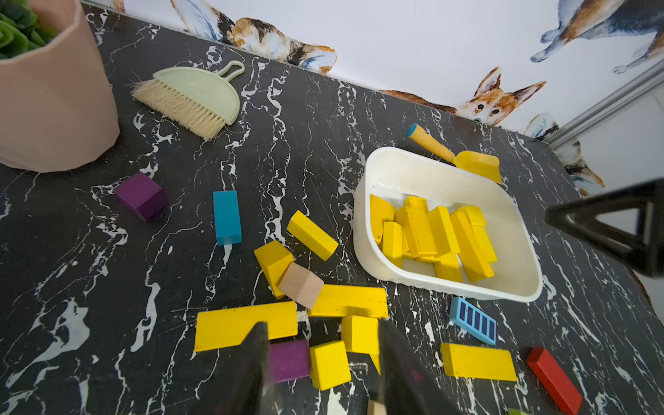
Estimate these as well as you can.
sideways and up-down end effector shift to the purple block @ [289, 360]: Left: 3 cm and down: 13 cm.
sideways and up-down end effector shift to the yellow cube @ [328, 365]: Right: 0 cm and down: 13 cm.
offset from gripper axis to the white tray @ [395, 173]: Right: 10 cm and down: 3 cm.
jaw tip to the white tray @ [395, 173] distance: 28 cm.
